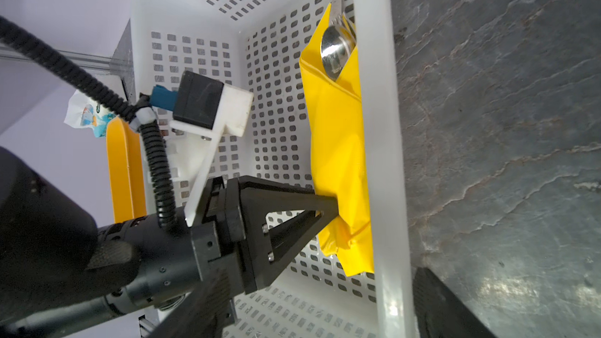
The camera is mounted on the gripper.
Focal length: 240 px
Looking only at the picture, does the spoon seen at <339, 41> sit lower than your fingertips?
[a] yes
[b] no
[b]
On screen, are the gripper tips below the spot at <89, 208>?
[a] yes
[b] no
[a]
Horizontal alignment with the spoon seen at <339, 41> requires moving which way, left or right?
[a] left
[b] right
[b]
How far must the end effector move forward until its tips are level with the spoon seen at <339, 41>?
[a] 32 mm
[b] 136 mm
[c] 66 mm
[b]
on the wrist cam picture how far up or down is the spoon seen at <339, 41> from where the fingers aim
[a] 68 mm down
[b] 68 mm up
[b]
